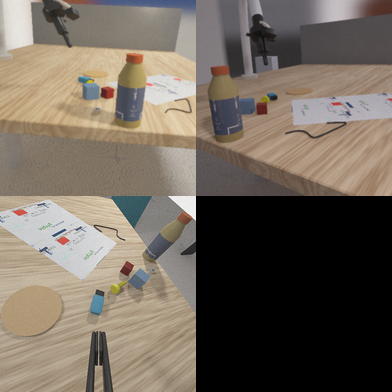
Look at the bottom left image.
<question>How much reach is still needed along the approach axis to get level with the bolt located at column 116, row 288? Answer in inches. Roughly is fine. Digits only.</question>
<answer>6</answer>
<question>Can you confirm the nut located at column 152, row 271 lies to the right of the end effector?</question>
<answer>Yes</answer>
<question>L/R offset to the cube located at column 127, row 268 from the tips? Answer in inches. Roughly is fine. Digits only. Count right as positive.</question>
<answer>3</answer>
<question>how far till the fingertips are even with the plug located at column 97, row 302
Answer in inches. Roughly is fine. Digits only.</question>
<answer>4</answer>
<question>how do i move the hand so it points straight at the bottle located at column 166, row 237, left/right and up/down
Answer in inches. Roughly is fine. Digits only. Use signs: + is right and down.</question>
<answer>[8, -6]</answer>
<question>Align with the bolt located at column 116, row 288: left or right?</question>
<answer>right</answer>
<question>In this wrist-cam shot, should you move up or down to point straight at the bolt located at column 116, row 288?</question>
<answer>up</answer>
